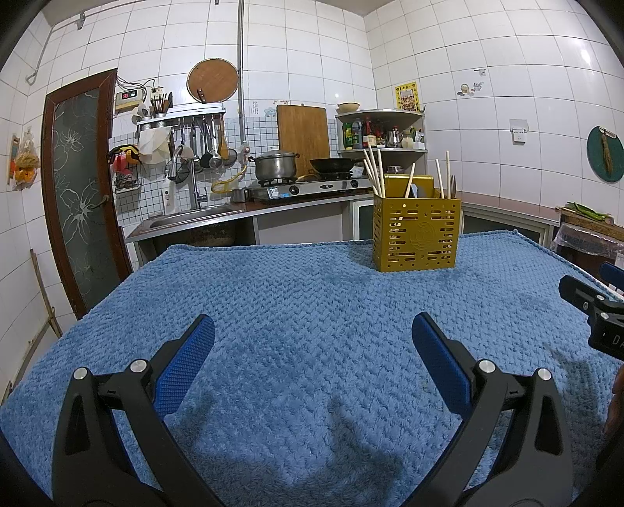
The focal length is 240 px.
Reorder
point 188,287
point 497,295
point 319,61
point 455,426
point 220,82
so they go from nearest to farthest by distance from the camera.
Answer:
point 455,426 → point 497,295 → point 188,287 → point 220,82 → point 319,61

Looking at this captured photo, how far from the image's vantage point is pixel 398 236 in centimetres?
38.7

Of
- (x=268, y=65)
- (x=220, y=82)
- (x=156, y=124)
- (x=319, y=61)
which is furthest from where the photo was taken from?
(x=319, y=61)

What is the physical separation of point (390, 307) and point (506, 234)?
532mm

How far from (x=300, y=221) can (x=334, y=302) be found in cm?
100.8

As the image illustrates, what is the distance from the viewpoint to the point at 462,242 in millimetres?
521

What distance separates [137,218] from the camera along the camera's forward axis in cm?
126.3

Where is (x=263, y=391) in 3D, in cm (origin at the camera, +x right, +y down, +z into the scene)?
(-4.3, 12.7, 18.5)

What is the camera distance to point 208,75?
1.217 m

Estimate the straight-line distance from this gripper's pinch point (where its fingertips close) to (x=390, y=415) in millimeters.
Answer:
119

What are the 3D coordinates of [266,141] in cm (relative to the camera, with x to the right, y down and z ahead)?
(-32.3, -76.7, 158.9)

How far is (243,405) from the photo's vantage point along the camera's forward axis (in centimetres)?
16.9

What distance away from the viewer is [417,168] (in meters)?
1.855

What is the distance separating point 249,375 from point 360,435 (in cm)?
11.8

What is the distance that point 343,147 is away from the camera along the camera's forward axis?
1.916 metres

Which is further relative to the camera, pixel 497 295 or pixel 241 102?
pixel 241 102

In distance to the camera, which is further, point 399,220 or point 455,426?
point 399,220

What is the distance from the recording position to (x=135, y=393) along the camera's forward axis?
47 millimetres

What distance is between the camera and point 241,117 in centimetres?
143.6

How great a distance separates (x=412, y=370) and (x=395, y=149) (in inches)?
71.63

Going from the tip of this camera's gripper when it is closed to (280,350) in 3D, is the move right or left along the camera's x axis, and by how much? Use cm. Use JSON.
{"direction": "left", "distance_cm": 3.2}

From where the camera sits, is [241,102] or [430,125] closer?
[241,102]

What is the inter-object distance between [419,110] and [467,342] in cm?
205.3

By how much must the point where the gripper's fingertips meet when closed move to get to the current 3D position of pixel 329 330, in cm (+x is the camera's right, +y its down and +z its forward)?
(2.1, 6.0, 13.7)

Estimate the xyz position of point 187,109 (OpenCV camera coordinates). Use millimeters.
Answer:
(-801, -899, 1219)

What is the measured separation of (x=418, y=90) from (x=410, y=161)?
0.660 meters

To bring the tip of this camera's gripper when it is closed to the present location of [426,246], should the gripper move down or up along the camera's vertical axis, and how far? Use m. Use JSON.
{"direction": "up", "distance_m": 0.039}
